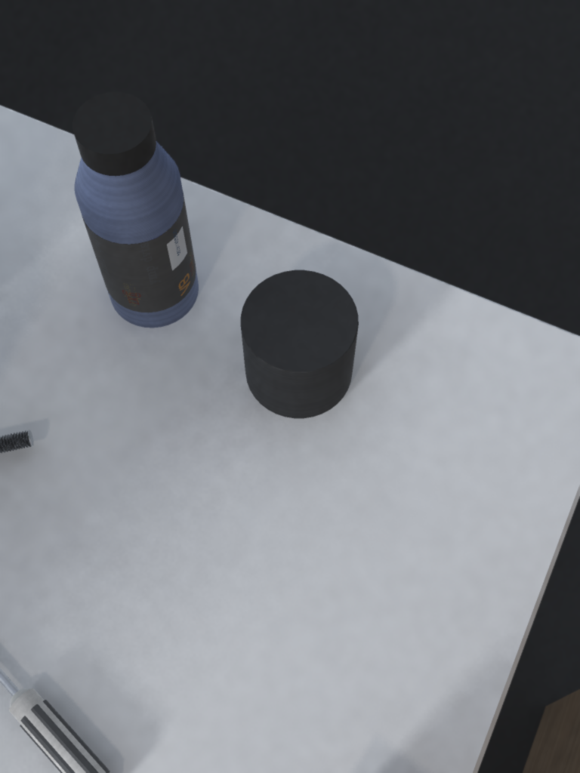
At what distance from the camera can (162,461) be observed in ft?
1.412

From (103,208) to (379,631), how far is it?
0.207 meters

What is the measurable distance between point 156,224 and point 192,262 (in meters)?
0.055

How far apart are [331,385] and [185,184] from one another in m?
0.151

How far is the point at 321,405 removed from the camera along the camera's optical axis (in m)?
0.431

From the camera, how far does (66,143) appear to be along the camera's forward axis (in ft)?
1.667

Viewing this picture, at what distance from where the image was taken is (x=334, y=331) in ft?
1.324

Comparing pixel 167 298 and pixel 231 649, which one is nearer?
pixel 231 649

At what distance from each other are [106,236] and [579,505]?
1.037m

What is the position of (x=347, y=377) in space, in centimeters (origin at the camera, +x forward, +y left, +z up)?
(42.6, -2.6, 0.4)

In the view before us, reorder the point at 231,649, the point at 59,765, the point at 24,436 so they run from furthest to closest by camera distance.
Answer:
the point at 24,436 → the point at 231,649 → the point at 59,765

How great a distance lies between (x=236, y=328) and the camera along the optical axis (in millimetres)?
460

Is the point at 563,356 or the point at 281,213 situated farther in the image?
the point at 281,213

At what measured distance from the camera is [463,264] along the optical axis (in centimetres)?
145.6

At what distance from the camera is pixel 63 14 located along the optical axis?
168.0 centimetres

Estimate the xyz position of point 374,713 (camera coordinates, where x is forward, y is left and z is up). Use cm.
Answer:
(38.4, -3.4, -13.2)

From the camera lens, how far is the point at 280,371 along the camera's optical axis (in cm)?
39.8
